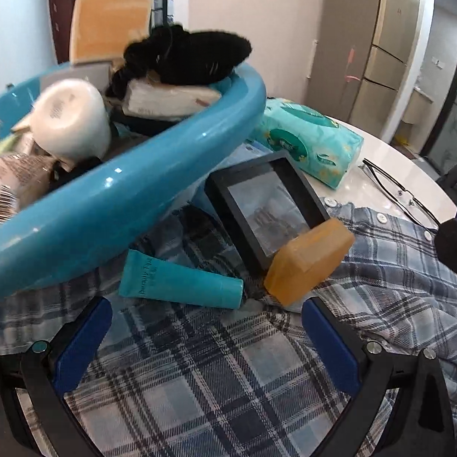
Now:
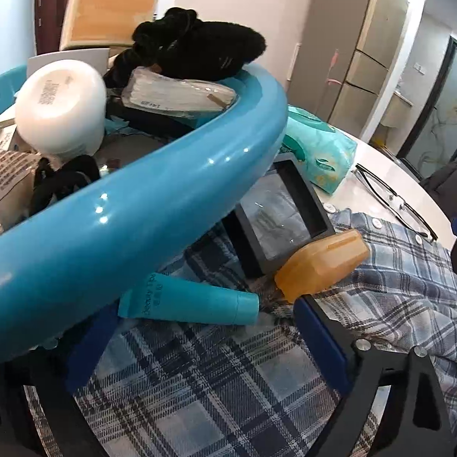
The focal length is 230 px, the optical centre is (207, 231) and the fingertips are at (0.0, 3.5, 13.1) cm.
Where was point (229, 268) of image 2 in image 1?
[222, 256]
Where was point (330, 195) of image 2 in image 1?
[334, 190]
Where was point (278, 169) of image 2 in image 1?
[274, 167]
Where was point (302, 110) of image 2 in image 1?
[307, 107]
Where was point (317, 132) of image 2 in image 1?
[319, 128]
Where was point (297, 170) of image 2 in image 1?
[292, 167]
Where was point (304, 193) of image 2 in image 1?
[300, 188]
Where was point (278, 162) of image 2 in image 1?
[274, 160]
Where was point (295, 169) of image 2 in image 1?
[290, 166]
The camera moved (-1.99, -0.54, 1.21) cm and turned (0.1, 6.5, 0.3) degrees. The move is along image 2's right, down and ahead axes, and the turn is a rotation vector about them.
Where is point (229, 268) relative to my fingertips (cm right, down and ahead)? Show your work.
Same point in image 1: (222, 256)
Lens distortion: small
Corrected for the turn = (222, 256) rotated by (-0.1, -6.5, -0.3) degrees = (196, 256)
Parallax in x = 196 - 229 = -33 px
Pixels from centre = 196 - 207 = -11 px
Depth = (focal length * move right - pixels from centre * move ahead) / parallax = (230 * (-1.99) - (-11) * 1.21) / (-33) = (-457.7 - (-13.31)) / (-33) = -444.39 / (-33) = 13.5 cm
Right of the camera = (x - centre x) * depth / focal length = (229 - 207) * 13.5 / 230 = 1.3 cm
Down from the camera = (y - centre y) * depth / focal length = (268 - 231) * 13.5 / 230 = 2.2 cm
From the fingertips = (right, down, depth) - fingertips = (1.3, 2.2, 13.5) - (0.0, 3.5, 13.1) = (1.3, -1.3, 0.4) cm
Is that point where the fingertips would close? maybe
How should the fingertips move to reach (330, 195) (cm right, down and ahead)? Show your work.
Same point in image 1: (334, 190)
Lens distortion: noticeable, but triangulation still works here
Corrected for the turn = (334, 190) rotated by (-0.1, -6.5, -0.3) degrees = (302, 192)
Parallax in x = 302 - 330 = -28 px
Pixels from centre = 302 - 207 = 95 px
Depth = (focal length * move right - pixels from centre * move ahead) / parallax = (230 * (-1.99) - 95 * 1.21) / (-28) = (-457.7 - 114.95) / (-28) = -572.65 / (-28) = 20.5 cm
Right of the camera: about 12.4 cm
Down from the camera: about -3.6 cm
From the fingertips = (right, down, depth) - fingertips = (12.4, -3.6, 20.5) - (0.0, 3.5, 13.1) = (12.4, -7.1, 7.4) cm
Is that point where the fingertips would close? no
